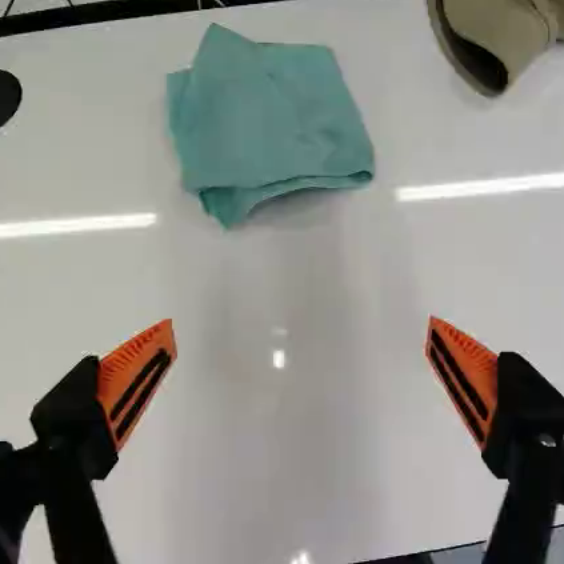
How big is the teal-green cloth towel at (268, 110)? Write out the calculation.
Real span: about 19.7 cm
Edges: (174, 141), (346, 85)
Span in pixels = sqrt((346 - 174)^2 + (141 - 85)^2) = 181 px
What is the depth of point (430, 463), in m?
0.279
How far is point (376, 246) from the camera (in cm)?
32.4
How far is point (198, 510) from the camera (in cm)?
27.0
